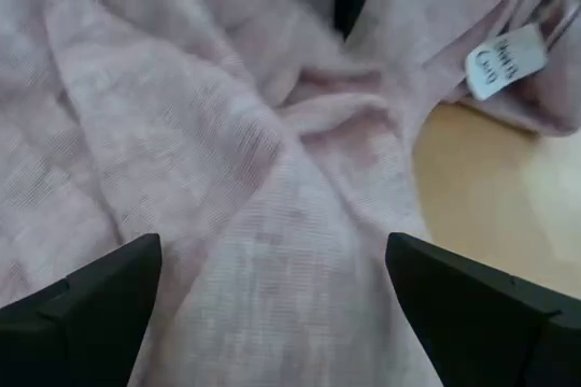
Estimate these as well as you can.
**Question:** What move in the plane perpendicular to the gripper's axis makes the tool tip face the white tag head-on? (in cm)
**Answer:** right by 18.0, then up by 6.1

**Question:** The white tag: still ahead of the fingertips after they advance 9 cm in the direction they face?
**Answer:** Yes.

